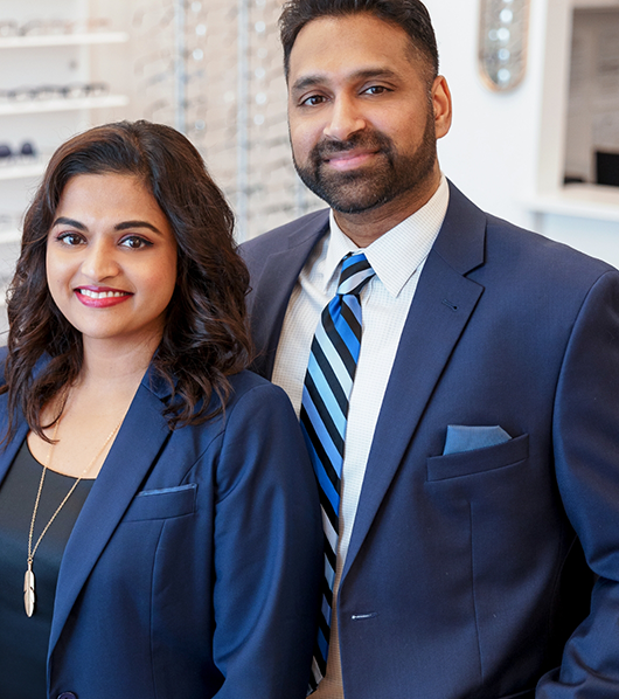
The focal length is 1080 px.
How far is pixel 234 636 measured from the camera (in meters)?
1.44

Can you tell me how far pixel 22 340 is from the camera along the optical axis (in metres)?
1.64

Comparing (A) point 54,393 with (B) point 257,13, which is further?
(B) point 257,13

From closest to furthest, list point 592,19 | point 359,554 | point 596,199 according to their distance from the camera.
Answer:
point 359,554
point 596,199
point 592,19

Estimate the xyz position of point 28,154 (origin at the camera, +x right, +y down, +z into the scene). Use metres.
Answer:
(-1.10, -0.76, 4.26)

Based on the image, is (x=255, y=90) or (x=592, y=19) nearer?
(x=255, y=90)

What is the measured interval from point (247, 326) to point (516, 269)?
0.39 metres

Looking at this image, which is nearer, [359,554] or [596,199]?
[359,554]

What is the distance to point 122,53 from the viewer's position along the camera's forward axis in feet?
14.9

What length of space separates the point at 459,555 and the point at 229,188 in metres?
3.67

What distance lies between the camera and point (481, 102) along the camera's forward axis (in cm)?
467

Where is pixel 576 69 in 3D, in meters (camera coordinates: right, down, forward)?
(1.55, -1.62, 6.40)

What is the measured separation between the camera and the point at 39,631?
147 cm

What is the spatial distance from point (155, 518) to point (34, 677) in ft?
0.99

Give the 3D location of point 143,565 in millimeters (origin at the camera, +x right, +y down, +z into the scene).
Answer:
(-221, 286, 1422)

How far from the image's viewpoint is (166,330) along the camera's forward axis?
5.10ft

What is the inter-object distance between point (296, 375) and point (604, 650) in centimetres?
59

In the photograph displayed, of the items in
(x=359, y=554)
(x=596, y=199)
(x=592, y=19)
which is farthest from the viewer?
(x=592, y=19)

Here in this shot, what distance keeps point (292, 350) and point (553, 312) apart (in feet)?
1.38

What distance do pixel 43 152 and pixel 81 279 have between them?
10.1ft

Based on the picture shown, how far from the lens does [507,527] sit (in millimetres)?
1460

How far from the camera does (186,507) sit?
1438 mm

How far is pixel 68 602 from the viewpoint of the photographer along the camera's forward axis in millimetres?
1412
